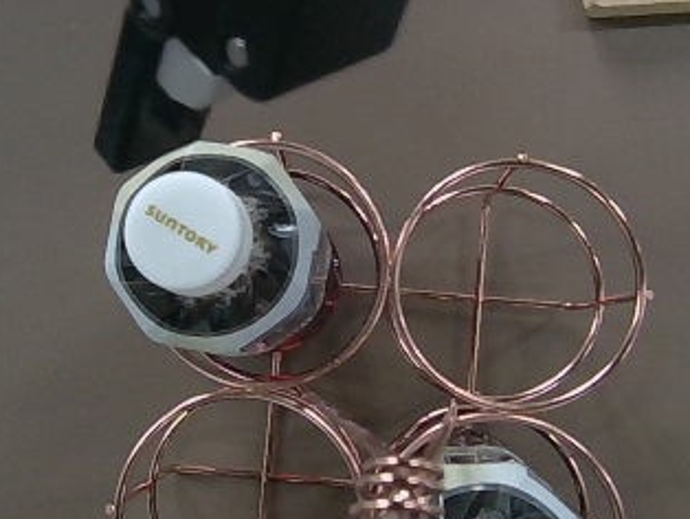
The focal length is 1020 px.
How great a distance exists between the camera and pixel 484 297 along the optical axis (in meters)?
0.468

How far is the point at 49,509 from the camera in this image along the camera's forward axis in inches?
17.83

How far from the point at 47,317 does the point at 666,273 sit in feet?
0.930

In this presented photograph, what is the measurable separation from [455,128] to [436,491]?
0.265 m

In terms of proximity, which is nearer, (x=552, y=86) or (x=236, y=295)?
(x=236, y=295)

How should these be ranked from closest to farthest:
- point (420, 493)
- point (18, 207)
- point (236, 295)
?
point (420, 493) < point (236, 295) < point (18, 207)

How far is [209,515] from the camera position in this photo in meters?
0.455

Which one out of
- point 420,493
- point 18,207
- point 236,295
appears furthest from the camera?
point 18,207

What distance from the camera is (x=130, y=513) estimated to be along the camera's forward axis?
45.4 centimetres

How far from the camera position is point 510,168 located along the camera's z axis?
18.61 inches

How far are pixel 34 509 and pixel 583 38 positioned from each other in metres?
0.331

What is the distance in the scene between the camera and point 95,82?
1.550ft

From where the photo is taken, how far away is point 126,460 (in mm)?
455

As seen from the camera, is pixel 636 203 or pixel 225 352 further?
pixel 636 203

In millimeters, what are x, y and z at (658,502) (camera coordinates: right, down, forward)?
(140, 109, 463)

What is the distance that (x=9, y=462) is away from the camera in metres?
0.454

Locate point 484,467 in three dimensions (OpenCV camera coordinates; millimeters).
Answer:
(40, 60, 299)

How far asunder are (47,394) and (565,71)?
11.06 inches

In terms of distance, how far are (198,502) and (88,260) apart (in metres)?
0.120

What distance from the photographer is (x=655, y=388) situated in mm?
468

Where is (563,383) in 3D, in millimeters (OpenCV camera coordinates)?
(98, 56, 464)

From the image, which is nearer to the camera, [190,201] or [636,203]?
[190,201]

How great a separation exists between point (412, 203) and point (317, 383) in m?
0.093
